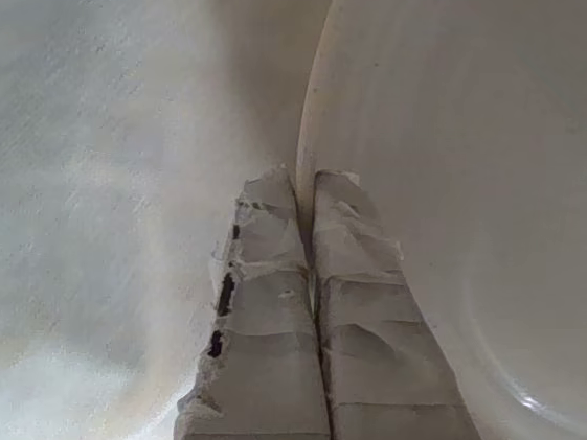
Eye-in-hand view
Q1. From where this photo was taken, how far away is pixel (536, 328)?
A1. 183 millimeters

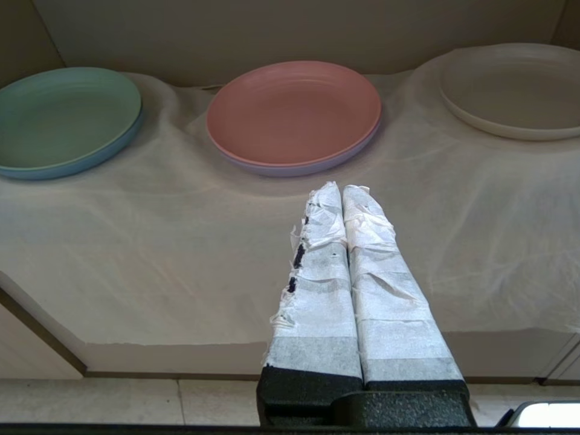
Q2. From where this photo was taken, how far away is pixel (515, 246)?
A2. 400 millimeters

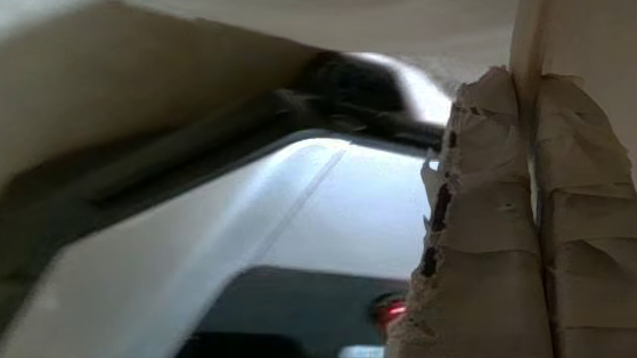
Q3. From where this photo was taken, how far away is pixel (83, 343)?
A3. 458 millimeters

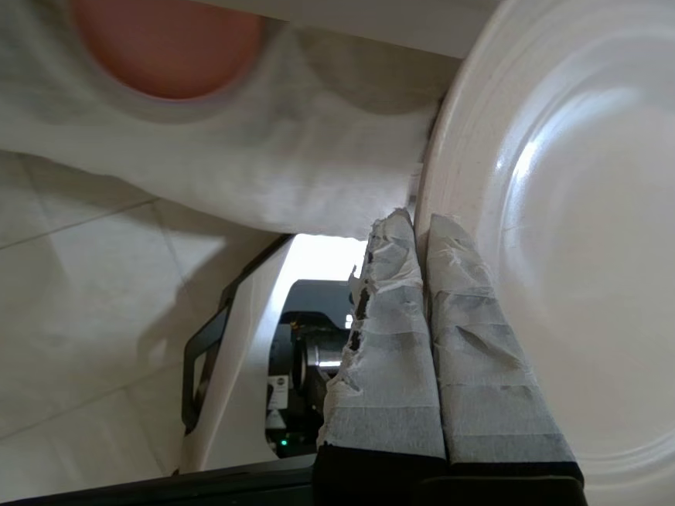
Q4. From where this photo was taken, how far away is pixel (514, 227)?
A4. 155 millimeters

